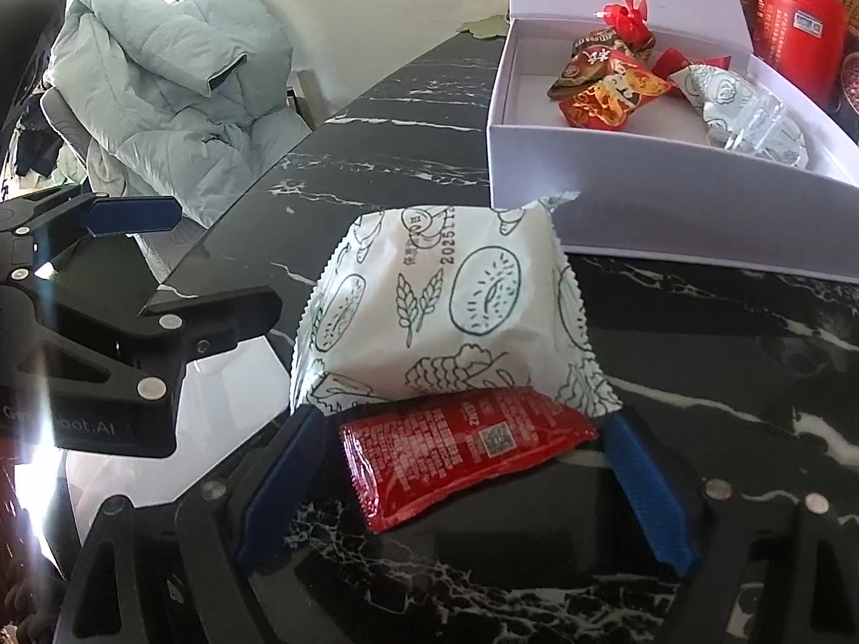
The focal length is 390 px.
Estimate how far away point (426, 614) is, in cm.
8.7
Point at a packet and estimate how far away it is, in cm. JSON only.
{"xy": [430, 298], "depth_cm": 10.8}
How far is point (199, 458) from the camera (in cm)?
11.4
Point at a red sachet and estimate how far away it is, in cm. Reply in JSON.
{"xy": [420, 455], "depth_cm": 11.1}
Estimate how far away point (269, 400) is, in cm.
12.8
